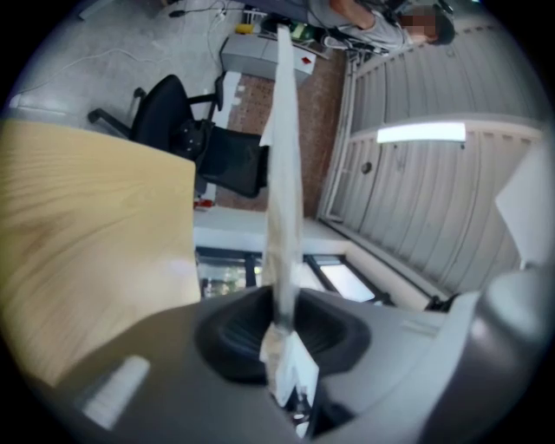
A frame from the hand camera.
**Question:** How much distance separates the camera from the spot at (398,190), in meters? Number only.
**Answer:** 1.448

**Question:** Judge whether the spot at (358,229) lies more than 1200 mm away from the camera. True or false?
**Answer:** True

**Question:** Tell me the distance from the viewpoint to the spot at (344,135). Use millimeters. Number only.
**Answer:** 2082

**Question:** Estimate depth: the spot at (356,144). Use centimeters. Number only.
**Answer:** 223.9

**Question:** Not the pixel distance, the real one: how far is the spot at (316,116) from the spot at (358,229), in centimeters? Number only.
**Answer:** 237.5

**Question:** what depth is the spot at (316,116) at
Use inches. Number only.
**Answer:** 85.3

